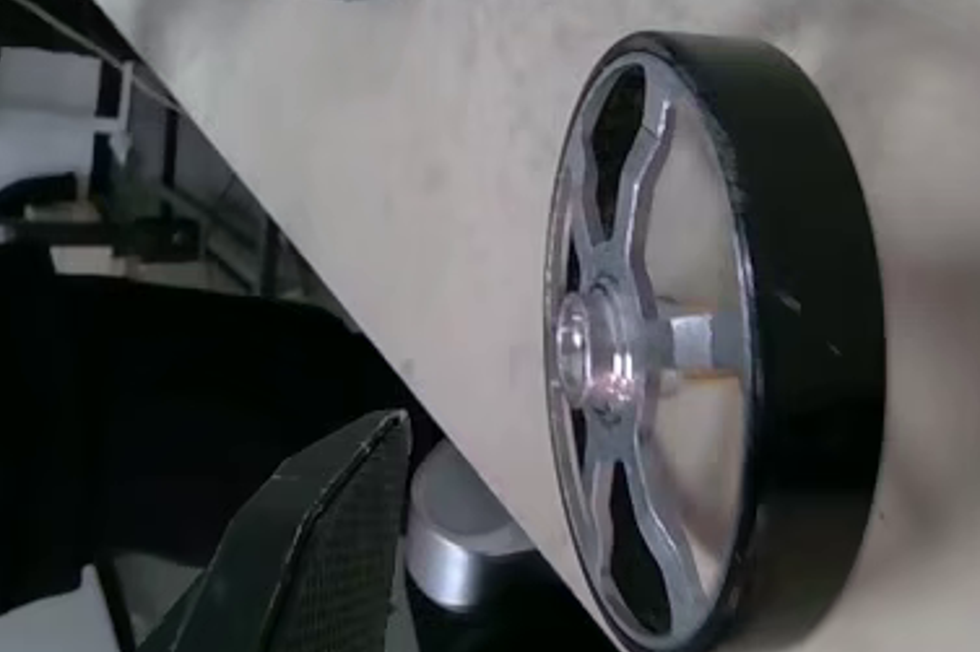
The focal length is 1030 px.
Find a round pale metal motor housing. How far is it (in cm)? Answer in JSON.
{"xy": [690, 583], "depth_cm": 10.7}
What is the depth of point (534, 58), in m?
0.20
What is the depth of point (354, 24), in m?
0.26
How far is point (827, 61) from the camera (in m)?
0.14
